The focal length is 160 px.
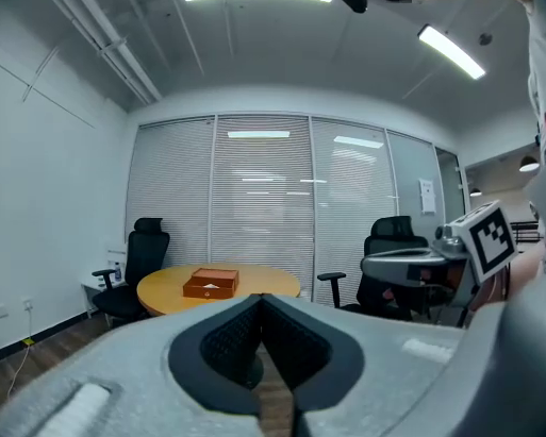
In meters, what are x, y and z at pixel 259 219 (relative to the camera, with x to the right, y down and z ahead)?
(-0.144, 0.011, 1.657)

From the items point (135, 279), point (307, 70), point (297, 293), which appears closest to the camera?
point (297, 293)

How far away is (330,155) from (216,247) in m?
1.64

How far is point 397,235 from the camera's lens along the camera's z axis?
1.03m

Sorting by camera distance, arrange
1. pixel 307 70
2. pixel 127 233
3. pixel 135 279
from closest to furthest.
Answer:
pixel 135 279 → pixel 127 233 → pixel 307 70

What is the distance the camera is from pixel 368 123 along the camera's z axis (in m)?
1.80

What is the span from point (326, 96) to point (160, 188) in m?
2.41

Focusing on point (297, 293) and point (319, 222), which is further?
point (319, 222)

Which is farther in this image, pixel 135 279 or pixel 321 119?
pixel 321 119

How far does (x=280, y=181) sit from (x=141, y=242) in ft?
5.34

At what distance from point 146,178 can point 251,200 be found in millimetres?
1326

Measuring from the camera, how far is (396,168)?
182.4 cm

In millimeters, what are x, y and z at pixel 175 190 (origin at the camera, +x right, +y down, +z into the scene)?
(-1093, -310, 1603)

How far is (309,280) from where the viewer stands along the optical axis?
167.0 centimetres

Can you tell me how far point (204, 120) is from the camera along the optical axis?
5.485ft

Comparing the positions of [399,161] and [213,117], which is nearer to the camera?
[213,117]

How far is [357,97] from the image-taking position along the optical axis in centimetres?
183.4

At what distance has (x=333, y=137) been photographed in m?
1.77

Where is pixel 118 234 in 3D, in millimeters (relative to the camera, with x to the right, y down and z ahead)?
(-1878, 204, 1479)

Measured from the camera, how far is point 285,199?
1688mm

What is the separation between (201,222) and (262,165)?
0.90 m

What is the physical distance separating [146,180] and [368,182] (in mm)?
2681

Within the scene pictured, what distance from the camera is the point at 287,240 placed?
65.78 inches
